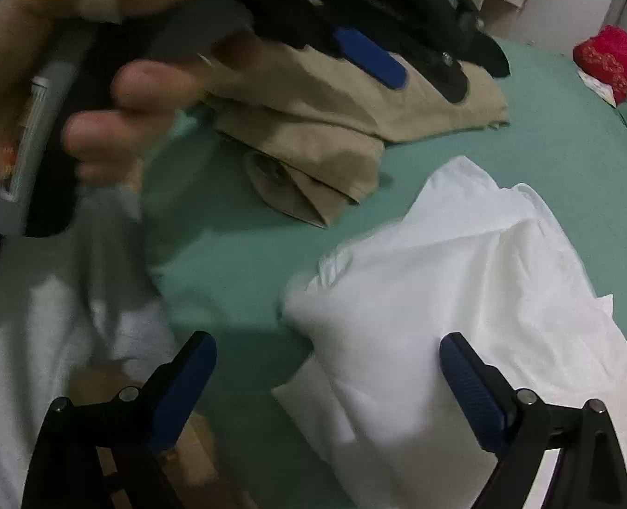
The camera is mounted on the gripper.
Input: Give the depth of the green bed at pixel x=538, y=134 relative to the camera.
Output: 10.8 inches
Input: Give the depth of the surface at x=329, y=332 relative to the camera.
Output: 5.7 inches
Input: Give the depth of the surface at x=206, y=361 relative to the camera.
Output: 4.1 inches
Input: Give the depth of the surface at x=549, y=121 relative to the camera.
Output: 11.8 inches
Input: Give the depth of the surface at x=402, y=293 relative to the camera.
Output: 5.9 inches
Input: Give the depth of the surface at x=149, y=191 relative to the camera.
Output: 8.5 inches
